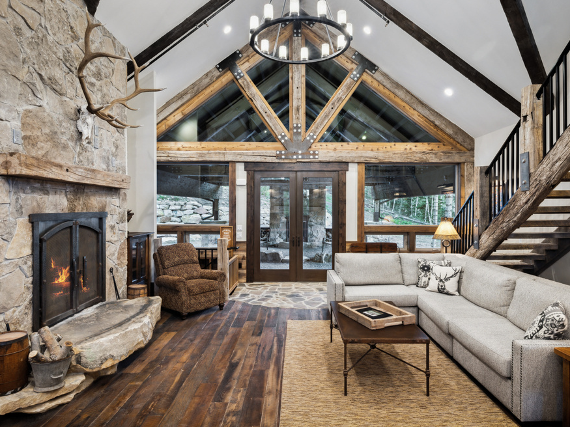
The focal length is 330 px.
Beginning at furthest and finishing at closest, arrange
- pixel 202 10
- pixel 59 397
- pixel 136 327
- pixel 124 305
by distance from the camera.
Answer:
pixel 202 10
pixel 124 305
pixel 136 327
pixel 59 397

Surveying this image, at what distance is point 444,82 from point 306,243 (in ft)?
12.2

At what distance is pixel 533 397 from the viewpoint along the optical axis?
2149 millimetres

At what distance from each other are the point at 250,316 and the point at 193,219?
9.48ft

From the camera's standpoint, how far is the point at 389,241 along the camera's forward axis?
22.1ft

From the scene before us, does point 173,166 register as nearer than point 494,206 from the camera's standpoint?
No

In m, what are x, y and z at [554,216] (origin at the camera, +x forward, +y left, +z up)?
(5.04, -4.22, -0.04)

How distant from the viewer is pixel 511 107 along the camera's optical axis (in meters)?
4.83

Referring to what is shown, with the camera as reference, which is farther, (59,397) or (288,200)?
(288,200)

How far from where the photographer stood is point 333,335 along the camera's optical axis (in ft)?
12.4

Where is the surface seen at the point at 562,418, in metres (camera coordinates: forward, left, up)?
(2.07, -1.78, -1.31)

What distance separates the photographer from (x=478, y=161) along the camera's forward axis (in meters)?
6.23

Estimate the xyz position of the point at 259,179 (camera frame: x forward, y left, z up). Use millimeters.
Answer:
(6566, 492, 678)

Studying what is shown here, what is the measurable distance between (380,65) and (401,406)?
5747 millimetres

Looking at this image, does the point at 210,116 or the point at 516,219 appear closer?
the point at 516,219

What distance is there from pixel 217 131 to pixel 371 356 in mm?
5018

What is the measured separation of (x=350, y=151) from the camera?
21.2 feet

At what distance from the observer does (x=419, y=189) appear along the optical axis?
264 inches

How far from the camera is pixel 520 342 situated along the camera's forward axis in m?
2.20

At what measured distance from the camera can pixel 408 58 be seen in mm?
5445

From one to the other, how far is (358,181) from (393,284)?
2645 mm

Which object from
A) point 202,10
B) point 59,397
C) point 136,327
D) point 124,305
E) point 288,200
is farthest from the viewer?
point 288,200

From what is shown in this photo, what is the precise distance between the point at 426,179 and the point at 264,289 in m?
3.94
